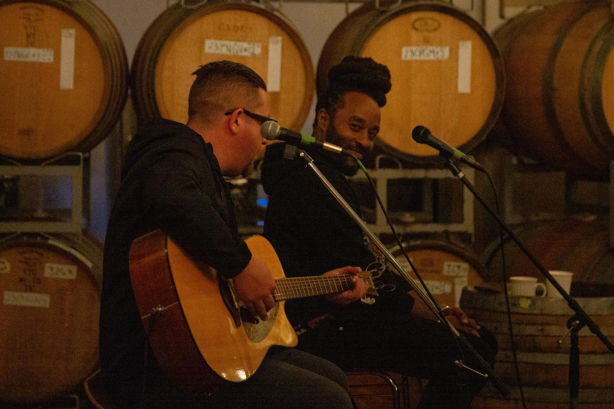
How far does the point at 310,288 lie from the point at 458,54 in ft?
8.48

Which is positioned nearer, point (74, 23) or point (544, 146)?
point (74, 23)

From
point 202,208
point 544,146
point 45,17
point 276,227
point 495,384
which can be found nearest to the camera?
point 202,208

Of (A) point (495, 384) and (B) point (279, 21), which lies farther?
(B) point (279, 21)

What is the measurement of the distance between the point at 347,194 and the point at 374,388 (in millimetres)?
746

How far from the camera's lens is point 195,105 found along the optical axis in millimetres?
4016

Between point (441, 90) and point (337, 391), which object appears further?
point (441, 90)

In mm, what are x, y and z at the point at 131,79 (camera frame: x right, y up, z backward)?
(-871, 620, -6375)

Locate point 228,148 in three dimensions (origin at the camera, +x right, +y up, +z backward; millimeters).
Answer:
(-241, 171, -3949)

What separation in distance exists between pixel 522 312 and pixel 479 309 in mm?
311

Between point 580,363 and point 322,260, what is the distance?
45.9 inches

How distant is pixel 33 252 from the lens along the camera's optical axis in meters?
6.02

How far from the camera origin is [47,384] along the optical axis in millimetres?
5984

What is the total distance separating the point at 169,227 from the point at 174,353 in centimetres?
32

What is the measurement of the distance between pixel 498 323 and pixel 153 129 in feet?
7.17

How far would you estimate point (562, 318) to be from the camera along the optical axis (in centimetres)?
507

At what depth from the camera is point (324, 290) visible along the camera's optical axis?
14.1ft

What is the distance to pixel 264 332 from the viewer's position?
3.80 meters

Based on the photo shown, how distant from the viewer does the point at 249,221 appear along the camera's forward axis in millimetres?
6711

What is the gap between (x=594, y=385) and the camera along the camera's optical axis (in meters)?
5.05

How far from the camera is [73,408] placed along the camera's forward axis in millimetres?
6137

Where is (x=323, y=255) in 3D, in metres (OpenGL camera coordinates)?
(0.06, -0.19, -4.69)

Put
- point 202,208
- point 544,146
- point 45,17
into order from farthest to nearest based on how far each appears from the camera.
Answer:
point 544,146 → point 45,17 → point 202,208
